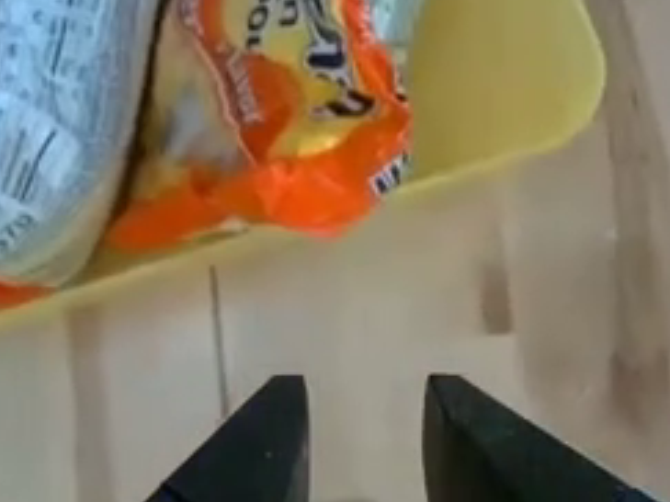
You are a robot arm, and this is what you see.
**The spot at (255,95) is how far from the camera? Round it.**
20 cm

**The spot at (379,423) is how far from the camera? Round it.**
26 cm

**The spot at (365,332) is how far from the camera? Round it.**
26 cm

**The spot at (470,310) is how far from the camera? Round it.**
26 cm

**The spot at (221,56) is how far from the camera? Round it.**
21 cm

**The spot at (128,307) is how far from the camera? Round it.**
27 cm

